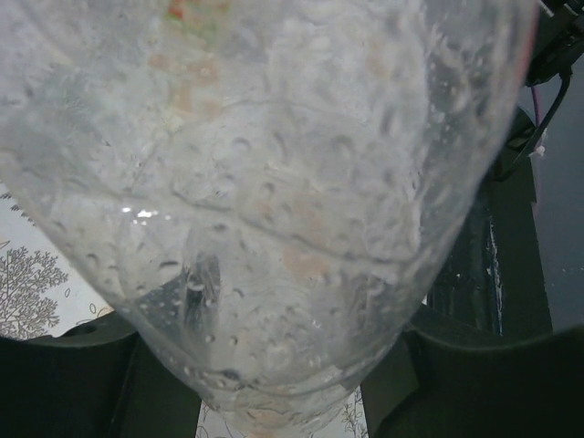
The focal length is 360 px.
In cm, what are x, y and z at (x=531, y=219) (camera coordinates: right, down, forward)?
(25.5, -0.3, 36.6)

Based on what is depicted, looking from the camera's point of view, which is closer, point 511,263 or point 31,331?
point 31,331

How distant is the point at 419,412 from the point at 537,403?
35 mm

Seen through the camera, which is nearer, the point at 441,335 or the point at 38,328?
the point at 441,335

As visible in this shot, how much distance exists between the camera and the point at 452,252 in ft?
1.070

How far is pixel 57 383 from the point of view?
0.049 m

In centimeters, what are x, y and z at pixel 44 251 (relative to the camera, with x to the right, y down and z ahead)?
(-16.0, 1.9, 23.5)

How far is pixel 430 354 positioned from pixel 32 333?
0.237 meters

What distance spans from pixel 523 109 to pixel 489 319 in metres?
0.296

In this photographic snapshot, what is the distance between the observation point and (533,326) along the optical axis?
309 millimetres

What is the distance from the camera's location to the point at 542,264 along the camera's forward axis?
34.5cm

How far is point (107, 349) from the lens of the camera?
61 mm

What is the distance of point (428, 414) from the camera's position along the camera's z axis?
68mm

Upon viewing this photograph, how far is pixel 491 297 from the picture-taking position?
0.313 m

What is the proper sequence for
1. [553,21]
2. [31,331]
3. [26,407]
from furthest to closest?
1. [553,21]
2. [31,331]
3. [26,407]

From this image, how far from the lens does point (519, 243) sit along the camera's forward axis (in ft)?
1.141

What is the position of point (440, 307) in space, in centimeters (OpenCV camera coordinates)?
(12.9, 7.1, 29.5)

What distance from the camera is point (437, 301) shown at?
0.975 feet

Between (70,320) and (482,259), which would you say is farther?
(482,259)

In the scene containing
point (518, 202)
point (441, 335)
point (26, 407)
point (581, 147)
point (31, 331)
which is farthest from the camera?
point (581, 147)

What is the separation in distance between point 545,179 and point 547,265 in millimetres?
115

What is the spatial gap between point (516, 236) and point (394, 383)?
33.6 cm

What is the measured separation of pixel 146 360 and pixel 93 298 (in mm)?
182
